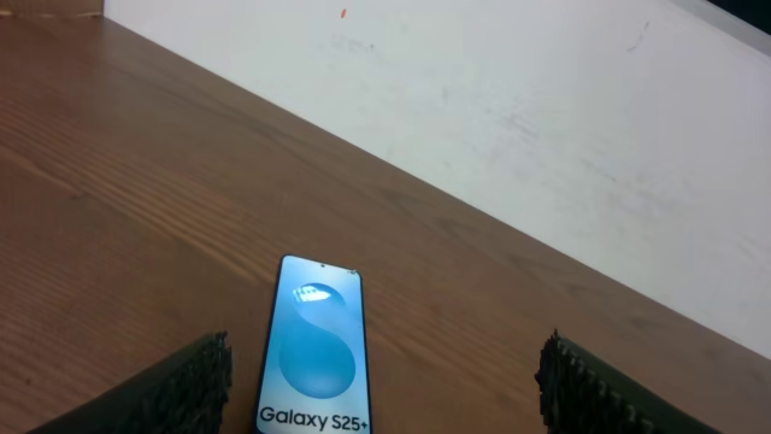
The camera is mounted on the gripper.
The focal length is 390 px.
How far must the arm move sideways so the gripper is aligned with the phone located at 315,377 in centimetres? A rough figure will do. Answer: Left 5 cm.
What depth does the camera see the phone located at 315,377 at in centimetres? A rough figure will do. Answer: About 26 cm.
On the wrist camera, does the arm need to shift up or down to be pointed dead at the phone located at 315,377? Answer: Down.
